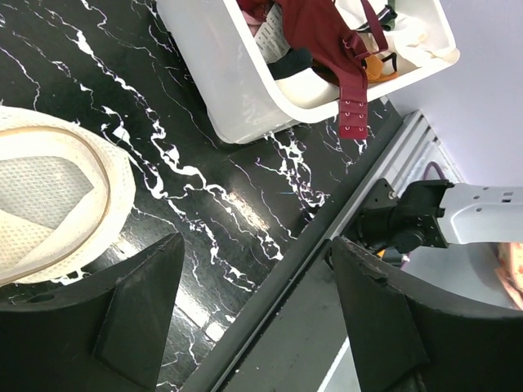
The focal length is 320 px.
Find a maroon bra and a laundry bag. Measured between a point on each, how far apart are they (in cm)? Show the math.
Maroon bra: pixel (315, 26), depth ≈ 32.1 cm
Laundry bag: pixel (68, 183), depth ≈ 32.4 cm
Offset in the image plane ≈ 29.9 cm
Depth offset = 32.4 - 32.1 = 0.3 cm
Total distance = √(offset in the image plane² + depth offset²) = √(29.9² + 0.3²) = 29.9 cm
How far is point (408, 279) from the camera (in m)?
0.091
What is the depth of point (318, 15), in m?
0.321
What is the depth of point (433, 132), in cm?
68.4
